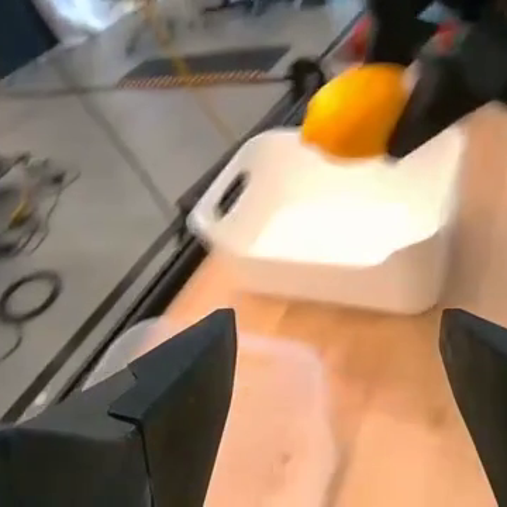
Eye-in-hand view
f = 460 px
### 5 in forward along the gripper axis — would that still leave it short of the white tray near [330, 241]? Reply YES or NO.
YES

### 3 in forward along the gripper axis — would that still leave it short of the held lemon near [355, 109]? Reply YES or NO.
YES

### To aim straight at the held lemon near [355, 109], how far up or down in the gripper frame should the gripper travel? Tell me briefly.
Roughly 1.8 in up.

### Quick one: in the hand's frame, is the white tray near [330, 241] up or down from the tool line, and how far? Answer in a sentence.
Go 2.9 in down.

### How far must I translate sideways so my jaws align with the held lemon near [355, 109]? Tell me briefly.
Best guess: 0.9 in to the right.

